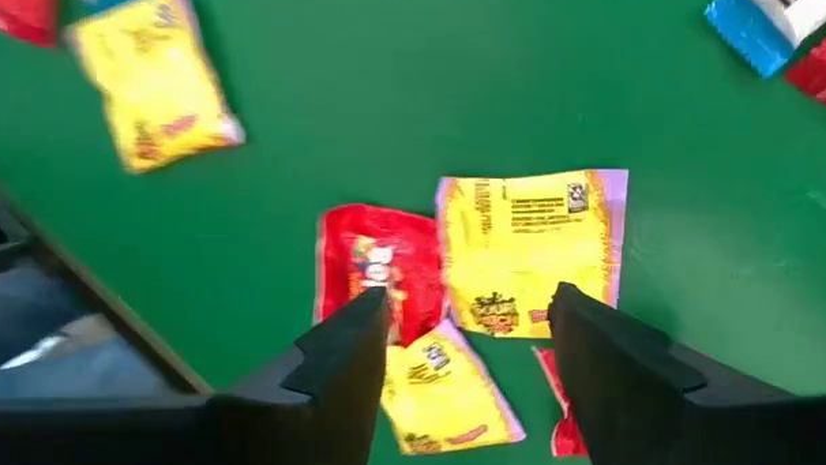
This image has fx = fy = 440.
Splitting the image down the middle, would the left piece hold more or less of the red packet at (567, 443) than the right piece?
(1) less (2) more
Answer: (1) less
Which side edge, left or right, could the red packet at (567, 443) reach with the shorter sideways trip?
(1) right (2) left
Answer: (1) right
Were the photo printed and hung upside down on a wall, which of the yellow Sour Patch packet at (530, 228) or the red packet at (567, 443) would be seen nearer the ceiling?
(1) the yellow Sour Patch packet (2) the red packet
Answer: (2) the red packet
